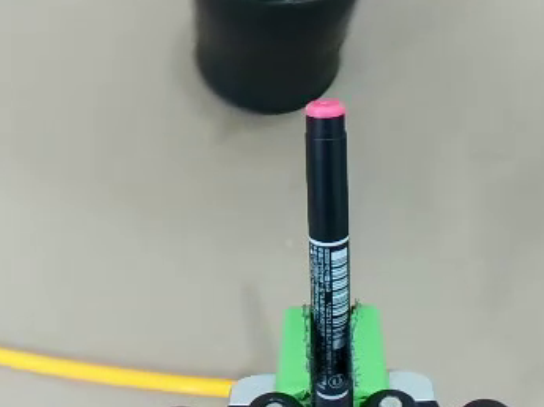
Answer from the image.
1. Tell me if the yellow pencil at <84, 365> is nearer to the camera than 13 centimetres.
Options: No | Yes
No
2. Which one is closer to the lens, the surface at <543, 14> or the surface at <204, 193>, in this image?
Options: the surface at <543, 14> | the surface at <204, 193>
the surface at <204, 193>
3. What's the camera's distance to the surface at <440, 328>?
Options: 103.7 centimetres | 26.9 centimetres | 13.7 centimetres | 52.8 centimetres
26.9 centimetres
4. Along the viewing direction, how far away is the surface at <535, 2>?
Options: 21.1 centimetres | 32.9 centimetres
32.9 centimetres
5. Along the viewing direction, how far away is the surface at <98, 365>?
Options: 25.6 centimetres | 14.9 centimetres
25.6 centimetres
